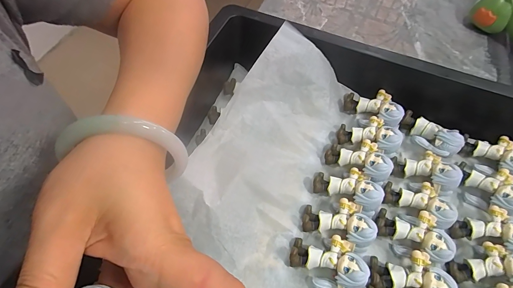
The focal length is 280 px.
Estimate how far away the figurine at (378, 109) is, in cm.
32.1
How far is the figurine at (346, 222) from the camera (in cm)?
25.3
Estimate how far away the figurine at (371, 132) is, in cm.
30.1
